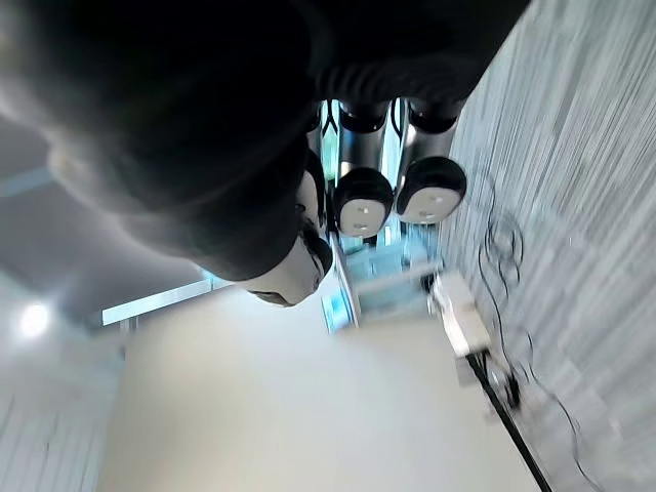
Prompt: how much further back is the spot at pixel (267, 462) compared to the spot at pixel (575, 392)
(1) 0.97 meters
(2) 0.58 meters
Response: 1

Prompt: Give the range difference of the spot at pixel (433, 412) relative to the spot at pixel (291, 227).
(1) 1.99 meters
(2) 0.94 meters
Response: 1

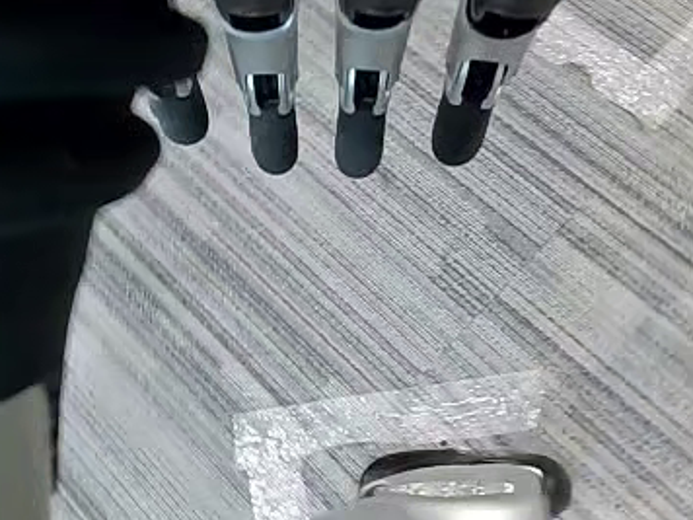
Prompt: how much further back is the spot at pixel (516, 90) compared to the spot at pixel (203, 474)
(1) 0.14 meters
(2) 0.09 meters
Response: 2

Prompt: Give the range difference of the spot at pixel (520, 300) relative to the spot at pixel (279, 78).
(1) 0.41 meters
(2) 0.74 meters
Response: 1

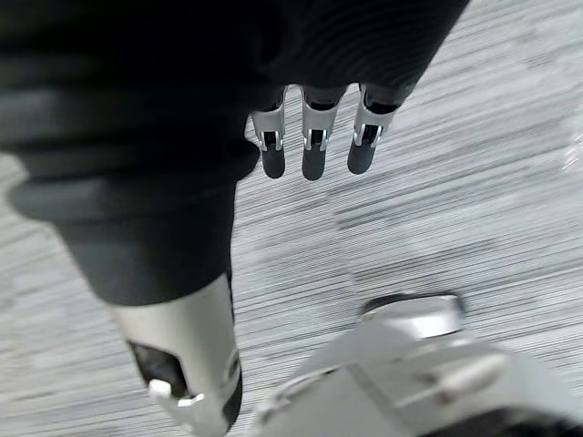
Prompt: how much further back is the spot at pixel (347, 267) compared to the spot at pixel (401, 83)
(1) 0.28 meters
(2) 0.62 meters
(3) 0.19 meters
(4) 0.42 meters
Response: 4

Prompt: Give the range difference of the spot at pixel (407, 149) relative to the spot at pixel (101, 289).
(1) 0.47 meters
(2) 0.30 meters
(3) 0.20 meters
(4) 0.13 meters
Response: 1

